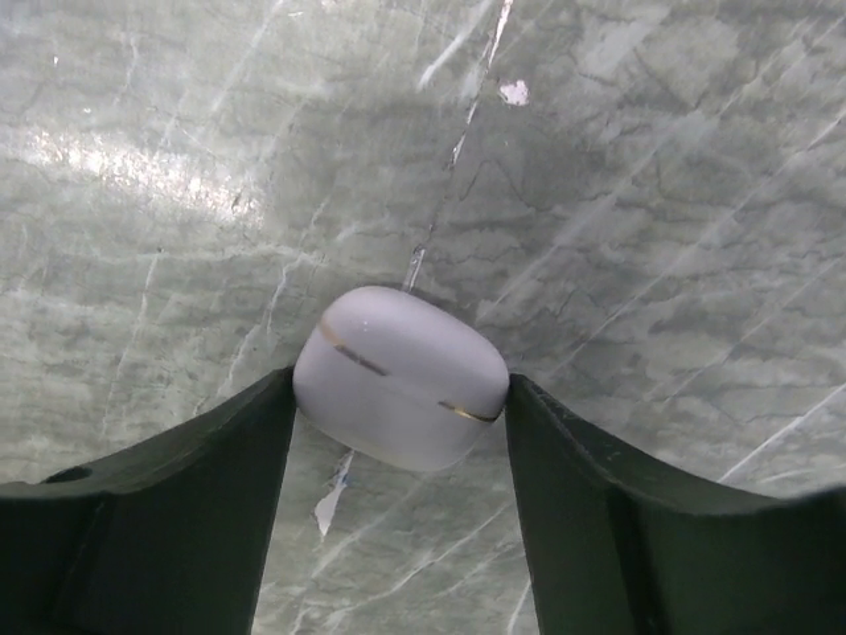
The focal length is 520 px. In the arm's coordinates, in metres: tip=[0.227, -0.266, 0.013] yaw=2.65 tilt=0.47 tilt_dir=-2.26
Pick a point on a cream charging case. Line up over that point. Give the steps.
Cream charging case: at (398, 380)
Spot straight below the gripper: (400, 382)
Offset right in the picture ~ -0.002 m
Offset up in the picture ~ 0.012 m
Picture right, in the arm's axes = (cos(yaw), sin(yaw)) = (cos(2.65), sin(2.65)) = (-0.882, 0.472)
Picture up, in the arm's axes = (-sin(yaw), cos(yaw)) = (-0.472, -0.882)
Move = offset right * picture right + offset up * picture up = -0.002 * (-0.882, 0.472) + 0.012 * (-0.472, -0.882) = (-0.004, -0.012) m
New position = tip + move = (0.227, -0.266) + (-0.004, -0.012) = (0.223, -0.278) m
Length of the move = sqrt((-0.004)**2 + (-0.012)**2) = 0.013 m
Lined up to begin with (within 0.02 m)? 0.013 < 0.02, so yes
